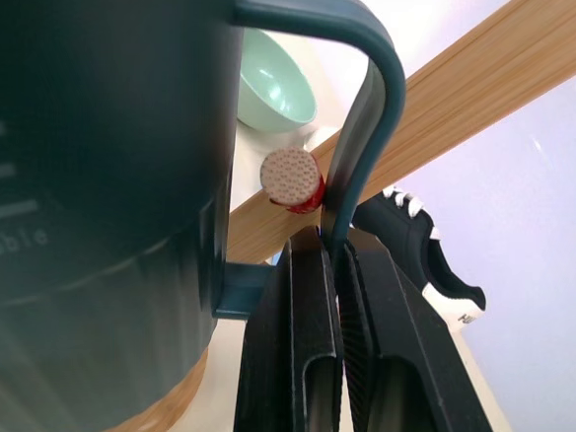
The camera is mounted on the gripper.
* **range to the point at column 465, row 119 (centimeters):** 9.6
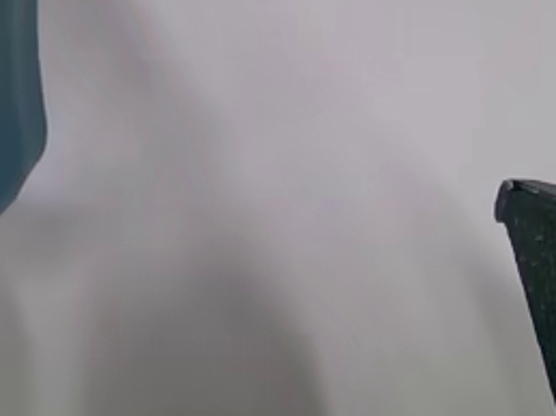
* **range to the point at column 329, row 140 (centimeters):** 17.2
